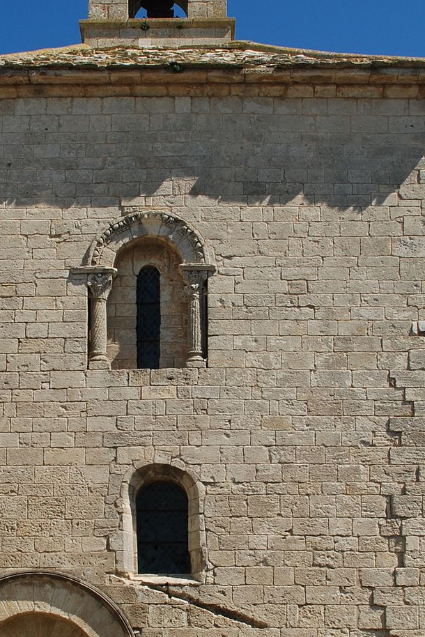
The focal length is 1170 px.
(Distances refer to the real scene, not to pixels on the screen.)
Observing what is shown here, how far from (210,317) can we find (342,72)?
302 cm

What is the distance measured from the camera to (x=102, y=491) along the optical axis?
11425 mm

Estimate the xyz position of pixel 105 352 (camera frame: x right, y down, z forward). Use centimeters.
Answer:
(-110, 35, 1198)

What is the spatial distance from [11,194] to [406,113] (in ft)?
14.3

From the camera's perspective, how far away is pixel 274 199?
495 inches

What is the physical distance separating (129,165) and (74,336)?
78.1 inches

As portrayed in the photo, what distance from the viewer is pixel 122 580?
1116 cm

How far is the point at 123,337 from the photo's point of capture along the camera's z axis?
40.1ft

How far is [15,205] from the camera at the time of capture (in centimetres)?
1242

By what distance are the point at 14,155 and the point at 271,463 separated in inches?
169

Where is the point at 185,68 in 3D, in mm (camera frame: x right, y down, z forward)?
(-290, -2644, 12650)

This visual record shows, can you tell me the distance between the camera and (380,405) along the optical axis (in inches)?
468

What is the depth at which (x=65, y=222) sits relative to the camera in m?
12.4

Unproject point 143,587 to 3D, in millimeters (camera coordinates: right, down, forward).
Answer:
(-662, 2597, 11157)

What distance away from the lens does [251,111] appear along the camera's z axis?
1285 centimetres

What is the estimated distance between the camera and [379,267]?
12.4 metres

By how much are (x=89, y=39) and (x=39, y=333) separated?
176 inches

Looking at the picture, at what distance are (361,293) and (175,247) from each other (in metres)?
2.00
